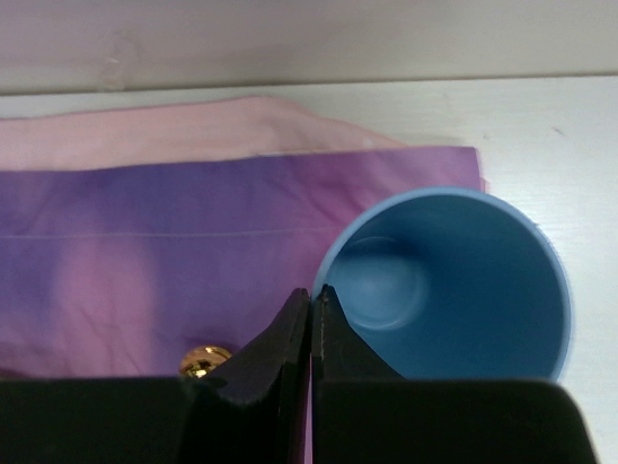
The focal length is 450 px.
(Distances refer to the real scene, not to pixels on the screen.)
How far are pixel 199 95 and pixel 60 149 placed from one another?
0.315 ft

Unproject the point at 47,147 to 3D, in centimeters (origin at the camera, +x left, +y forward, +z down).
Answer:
(16.9, 29.5, -5.5)

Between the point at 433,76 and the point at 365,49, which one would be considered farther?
the point at 433,76

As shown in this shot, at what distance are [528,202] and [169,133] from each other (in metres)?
0.230

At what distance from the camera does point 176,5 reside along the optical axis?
22.1 cm

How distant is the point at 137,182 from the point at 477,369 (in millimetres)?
224

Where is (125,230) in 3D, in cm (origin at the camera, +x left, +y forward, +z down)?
(11.3, 27.9, -0.1)

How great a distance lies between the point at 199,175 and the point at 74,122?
9.4 cm

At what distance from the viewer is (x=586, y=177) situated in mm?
268

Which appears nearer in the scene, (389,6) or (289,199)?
(389,6)

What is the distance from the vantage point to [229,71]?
0.275 m

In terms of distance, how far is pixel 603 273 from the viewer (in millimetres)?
260

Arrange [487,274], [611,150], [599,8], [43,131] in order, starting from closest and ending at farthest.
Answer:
[487,274] → [599,8] → [611,150] → [43,131]

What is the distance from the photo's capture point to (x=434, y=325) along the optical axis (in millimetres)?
204

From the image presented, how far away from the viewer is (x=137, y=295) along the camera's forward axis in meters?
0.274

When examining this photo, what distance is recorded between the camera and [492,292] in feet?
0.569

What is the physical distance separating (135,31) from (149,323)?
16.4cm

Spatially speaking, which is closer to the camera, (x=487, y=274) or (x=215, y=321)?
(x=487, y=274)

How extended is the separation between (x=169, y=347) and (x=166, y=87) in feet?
0.541

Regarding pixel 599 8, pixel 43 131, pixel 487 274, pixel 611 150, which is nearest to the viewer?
pixel 487 274

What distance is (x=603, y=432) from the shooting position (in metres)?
0.250

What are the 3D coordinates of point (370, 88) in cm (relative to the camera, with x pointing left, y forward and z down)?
(-4.0, 28.5, -9.2)

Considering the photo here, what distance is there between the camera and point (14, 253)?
0.925ft
